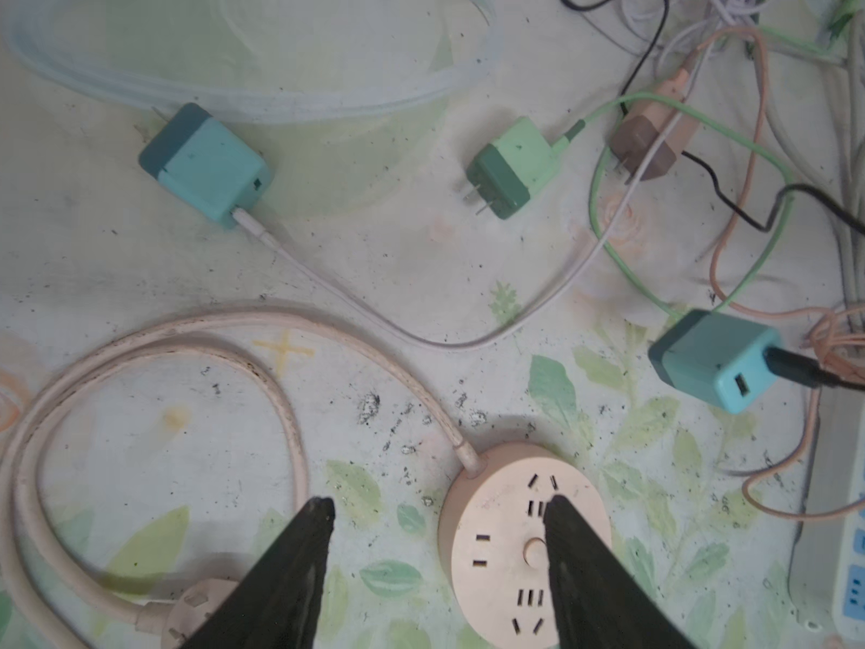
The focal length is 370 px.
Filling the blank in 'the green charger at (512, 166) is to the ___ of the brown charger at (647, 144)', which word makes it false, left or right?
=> Right
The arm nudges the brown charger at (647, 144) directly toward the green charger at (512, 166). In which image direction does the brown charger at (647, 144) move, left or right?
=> Left
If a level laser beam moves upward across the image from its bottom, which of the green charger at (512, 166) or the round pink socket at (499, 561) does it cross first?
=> The round pink socket
